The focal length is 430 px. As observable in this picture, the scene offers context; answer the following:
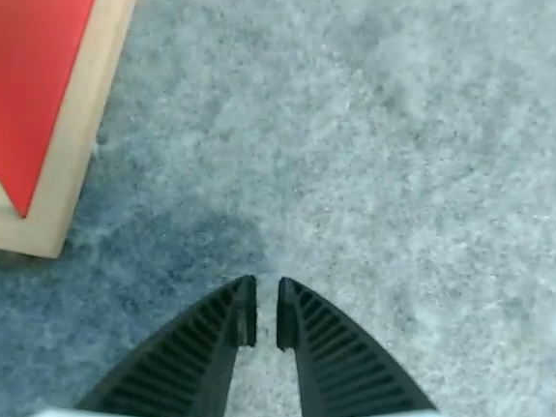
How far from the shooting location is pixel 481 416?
0.457ft

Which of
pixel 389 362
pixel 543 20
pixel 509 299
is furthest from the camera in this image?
pixel 543 20

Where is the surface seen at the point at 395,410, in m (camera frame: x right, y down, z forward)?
(0.021, 0.037, 0.079)

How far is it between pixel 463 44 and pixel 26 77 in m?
0.148

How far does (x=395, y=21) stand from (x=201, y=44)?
0.071 m

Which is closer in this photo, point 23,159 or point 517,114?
point 23,159

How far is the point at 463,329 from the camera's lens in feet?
0.471

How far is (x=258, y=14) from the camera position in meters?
0.154

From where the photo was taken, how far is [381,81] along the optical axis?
0.509 feet

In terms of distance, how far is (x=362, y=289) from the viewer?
141 mm

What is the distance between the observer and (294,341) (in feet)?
0.368

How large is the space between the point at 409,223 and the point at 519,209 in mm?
41

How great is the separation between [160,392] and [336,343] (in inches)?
1.52

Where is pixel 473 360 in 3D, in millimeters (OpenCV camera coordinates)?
(64, 50, 142)

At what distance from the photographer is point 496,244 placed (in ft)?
0.491

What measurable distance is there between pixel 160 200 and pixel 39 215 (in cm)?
3.4

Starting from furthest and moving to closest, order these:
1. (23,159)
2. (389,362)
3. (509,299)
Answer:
(509,299) > (23,159) > (389,362)

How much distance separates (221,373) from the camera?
100 mm

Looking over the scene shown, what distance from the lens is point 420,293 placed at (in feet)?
0.471

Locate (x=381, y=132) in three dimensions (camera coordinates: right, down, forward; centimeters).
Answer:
(3.6, -2.7, 15.2)

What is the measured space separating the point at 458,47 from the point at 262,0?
0.074 meters

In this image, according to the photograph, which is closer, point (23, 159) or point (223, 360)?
point (223, 360)

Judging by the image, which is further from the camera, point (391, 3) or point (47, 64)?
point (391, 3)
